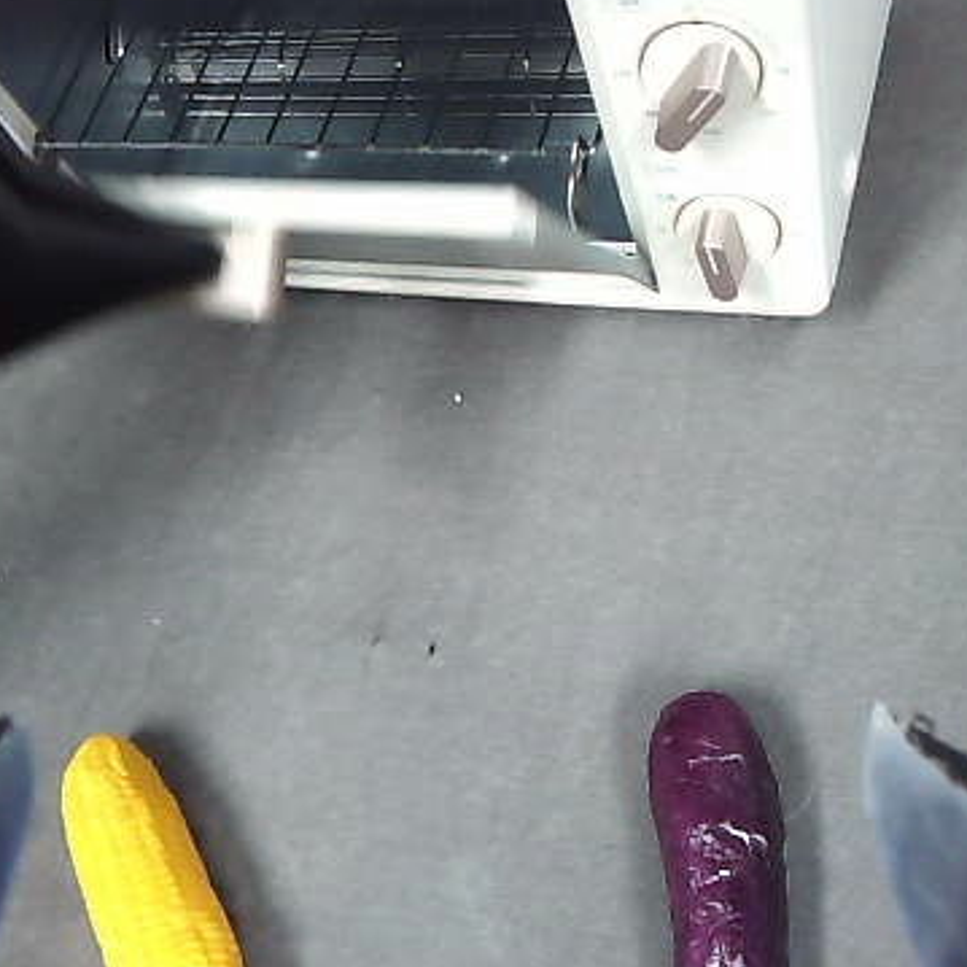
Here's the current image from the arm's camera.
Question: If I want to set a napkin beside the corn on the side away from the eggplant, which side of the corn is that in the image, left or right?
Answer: Left.

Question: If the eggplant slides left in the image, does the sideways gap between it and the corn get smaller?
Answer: Yes.

